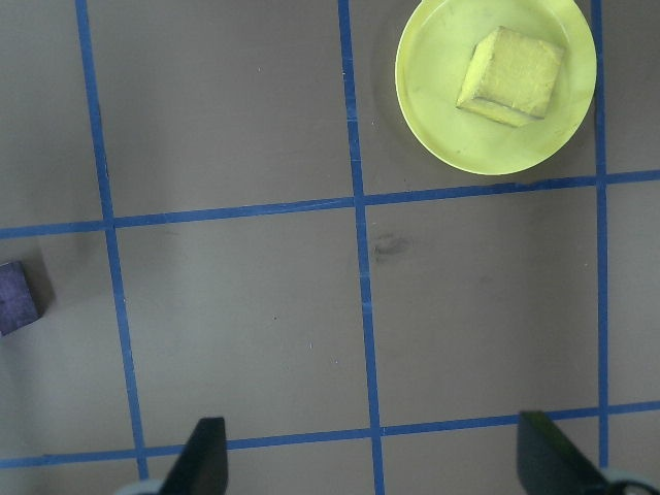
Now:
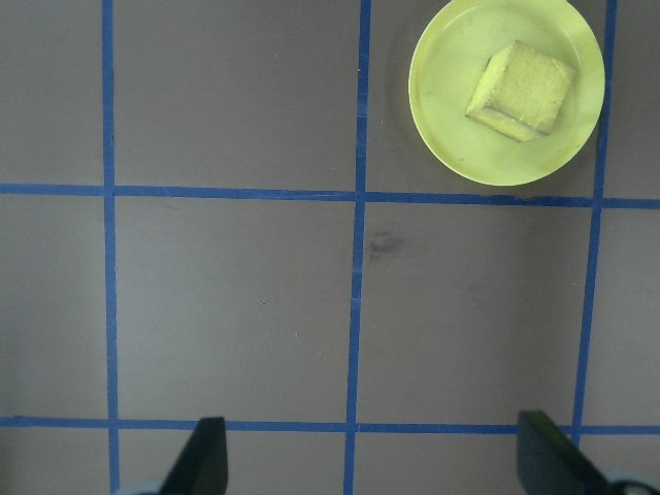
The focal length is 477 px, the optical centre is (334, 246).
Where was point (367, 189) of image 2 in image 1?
[366, 192]
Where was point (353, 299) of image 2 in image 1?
[363, 304]
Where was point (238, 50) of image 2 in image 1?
[220, 68]
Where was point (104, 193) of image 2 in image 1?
[105, 227]
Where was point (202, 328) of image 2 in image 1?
[217, 349]
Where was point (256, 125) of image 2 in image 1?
[247, 141]
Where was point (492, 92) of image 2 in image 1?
[481, 82]
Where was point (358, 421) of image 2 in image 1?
[382, 425]
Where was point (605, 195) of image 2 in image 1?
[608, 171]
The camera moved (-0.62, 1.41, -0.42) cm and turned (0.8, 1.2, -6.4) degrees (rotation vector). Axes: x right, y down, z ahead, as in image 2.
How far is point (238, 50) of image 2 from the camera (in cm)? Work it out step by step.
Same point in image 1: (220, 68)
Lens distortion: small
With the camera's turn undone = (220, 68) rotated by (-0.8, -1.2, 6.4) degrees = (230, 63)
Shift in y = 63 - 50 = 13 px
Pixels from centre = 63 - 246 = -183 px
Depth = (focal length × move down - pixels from centre × move ahead) / shift = (477 × 1.41 - (-183) × (-0.42)) / 13 = (672.57 - 76.86) / 13 = 595.71 / 13 = 45.8 cm
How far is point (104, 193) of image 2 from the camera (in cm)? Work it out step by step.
Same point in image 1: (105, 227)
Lens distortion: small
With the camera's turn undone = (105, 227) rotated by (-0.8, -1.2, 6.4) degrees = (96, 207)
Shift in y = 207 - 193 = 14 px
Pixels from centre = 207 - 246 = -39 px
Depth = (focal length × move down - pixels from centre × move ahead) / shift = (477 × 1.41 - (-39) × (-0.42)) / 14 = (672.57 - 16.38) / 14 = 656.19 / 14 = 46.9 cm
